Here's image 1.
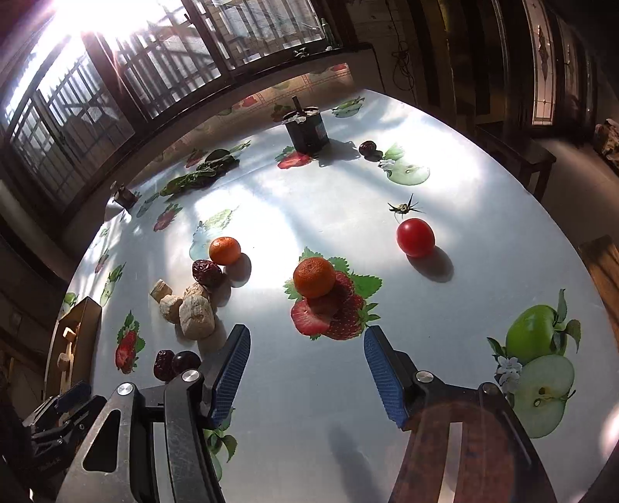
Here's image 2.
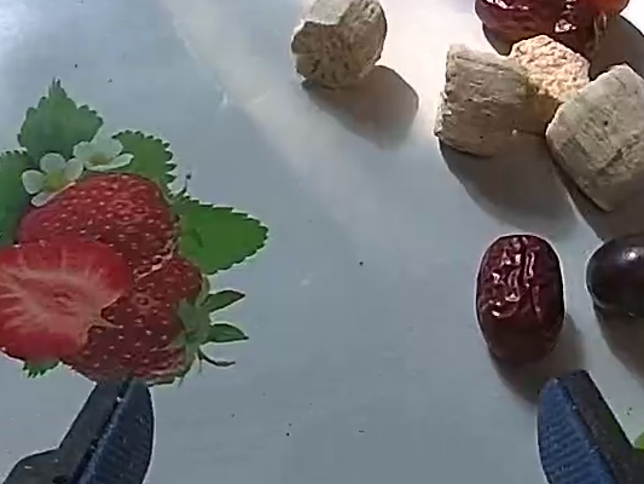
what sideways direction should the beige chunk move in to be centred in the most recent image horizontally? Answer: left
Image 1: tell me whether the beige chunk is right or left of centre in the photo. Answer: left
